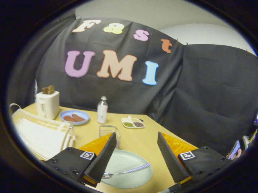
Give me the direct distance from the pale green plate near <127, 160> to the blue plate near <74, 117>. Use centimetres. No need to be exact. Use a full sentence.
A straight line from the pale green plate near <127, 160> to the blue plate near <74, 117> would be 47 cm long.
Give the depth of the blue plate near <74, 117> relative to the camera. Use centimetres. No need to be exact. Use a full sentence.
By my estimate, the blue plate near <74, 117> is 50 cm from the camera.
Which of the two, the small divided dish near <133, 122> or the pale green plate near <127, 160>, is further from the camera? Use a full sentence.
Of the small divided dish near <133, 122> and the pale green plate near <127, 160>, the one with the larger depth is the small divided dish.
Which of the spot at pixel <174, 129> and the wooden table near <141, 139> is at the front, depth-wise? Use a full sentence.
From the camera's viewpoint, the closer of the spot at pixel <174, 129> and the wooden table near <141, 139> is the wooden table near <141, 139>.
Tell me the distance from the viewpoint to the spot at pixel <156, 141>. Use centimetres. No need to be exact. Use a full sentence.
The camera sees the spot at pixel <156, 141> at a depth of 42 cm.
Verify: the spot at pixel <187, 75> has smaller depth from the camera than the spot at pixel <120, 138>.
No
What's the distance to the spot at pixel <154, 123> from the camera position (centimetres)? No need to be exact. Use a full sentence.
The range from the camera to the spot at pixel <154, 123> is 69 cm.
